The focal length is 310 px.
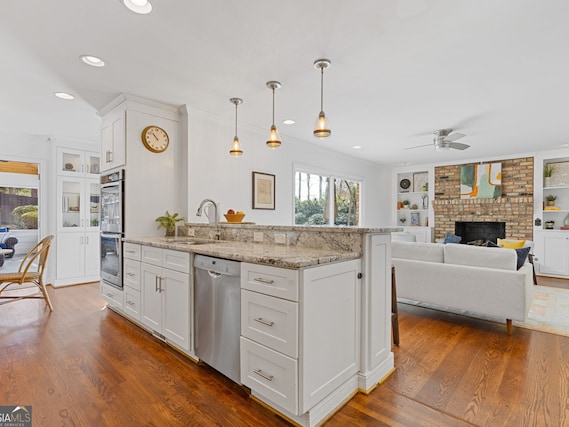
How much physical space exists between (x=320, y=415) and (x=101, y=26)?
2918 mm

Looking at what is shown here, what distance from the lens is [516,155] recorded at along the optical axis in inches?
251

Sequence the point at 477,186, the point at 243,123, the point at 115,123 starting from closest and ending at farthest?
1. the point at 115,123
2. the point at 243,123
3. the point at 477,186

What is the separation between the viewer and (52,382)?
2140mm

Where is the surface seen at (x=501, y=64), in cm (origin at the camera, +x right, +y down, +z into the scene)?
(189, -130, 266)

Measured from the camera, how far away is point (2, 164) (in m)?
5.16

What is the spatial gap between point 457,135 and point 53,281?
6718 mm

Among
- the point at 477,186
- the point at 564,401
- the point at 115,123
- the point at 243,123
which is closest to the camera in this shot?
the point at 564,401

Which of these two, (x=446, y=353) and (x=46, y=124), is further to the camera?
(x=46, y=124)

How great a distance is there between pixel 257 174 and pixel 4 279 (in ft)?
10.7

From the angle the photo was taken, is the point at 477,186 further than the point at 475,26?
Yes

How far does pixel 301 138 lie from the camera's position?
210 inches

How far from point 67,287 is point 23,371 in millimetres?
3122

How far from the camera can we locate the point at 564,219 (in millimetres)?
6094

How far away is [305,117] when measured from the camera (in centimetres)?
416

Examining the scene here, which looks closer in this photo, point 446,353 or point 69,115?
point 446,353

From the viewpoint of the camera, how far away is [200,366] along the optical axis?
2.38 metres

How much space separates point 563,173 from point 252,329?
7.29 metres

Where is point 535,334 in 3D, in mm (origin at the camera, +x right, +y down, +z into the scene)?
(2471, 1190, 2998)

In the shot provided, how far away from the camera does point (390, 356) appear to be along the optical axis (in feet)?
7.58

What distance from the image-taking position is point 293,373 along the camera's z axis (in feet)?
5.42

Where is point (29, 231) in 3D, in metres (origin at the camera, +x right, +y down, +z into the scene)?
(-4.97, 0.35, 6.06)

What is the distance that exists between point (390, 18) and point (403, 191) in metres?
6.60
